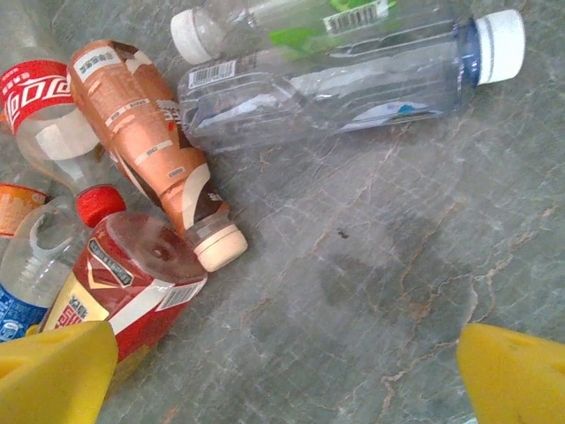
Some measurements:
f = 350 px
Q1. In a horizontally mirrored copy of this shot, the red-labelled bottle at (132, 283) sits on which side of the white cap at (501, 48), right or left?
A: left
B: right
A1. B

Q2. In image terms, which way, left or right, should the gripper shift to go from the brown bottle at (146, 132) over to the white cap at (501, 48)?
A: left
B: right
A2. B

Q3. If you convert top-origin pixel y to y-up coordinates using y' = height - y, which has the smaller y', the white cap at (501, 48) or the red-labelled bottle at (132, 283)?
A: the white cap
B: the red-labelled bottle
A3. B

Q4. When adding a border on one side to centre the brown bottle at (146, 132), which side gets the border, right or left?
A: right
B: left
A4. B

